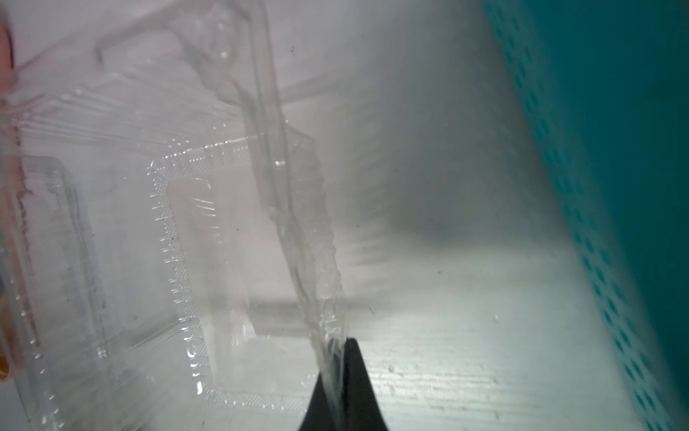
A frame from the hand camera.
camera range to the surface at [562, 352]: 0.115m
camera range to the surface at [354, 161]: 0.141m
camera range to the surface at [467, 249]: 0.126m
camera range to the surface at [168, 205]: 0.176m
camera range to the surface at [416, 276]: 0.135m
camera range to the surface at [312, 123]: 0.147m
